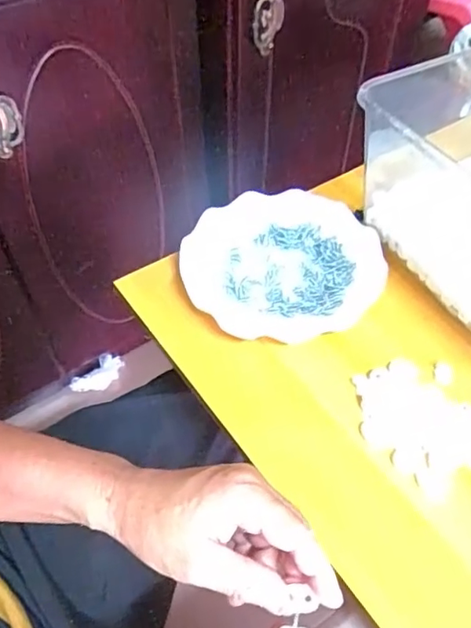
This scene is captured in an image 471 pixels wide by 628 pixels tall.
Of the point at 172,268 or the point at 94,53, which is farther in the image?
the point at 94,53

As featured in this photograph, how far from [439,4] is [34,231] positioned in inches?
28.33

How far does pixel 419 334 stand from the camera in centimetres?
47.5

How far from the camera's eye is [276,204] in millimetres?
576

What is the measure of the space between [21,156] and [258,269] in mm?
354

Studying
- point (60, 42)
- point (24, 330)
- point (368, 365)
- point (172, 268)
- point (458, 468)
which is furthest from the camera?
point (24, 330)

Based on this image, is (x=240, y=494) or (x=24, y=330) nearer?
(x=240, y=494)

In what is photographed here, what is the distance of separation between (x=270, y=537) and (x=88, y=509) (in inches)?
4.38

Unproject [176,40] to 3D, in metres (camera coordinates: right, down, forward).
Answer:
(-0.074, -0.339, 0.734)

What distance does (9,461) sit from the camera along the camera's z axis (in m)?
0.333

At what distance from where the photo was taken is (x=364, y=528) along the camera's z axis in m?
0.393

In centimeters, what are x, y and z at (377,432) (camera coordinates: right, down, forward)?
(11.1, 9.3, 42.6)

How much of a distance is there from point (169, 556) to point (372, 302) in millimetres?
283

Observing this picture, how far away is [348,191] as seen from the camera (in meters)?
0.628

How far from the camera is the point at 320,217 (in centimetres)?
56.7

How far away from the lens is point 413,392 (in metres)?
0.446

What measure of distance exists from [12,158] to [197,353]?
0.387 meters

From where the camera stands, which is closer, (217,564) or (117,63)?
(217,564)

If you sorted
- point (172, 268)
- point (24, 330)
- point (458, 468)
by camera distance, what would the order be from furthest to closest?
point (24, 330), point (172, 268), point (458, 468)

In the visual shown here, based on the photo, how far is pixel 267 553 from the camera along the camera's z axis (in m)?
0.338

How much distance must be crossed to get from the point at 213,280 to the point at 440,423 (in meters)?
0.231

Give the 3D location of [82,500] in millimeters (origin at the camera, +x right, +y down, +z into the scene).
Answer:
(-92, 113, 327)

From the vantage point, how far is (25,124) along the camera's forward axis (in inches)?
26.89
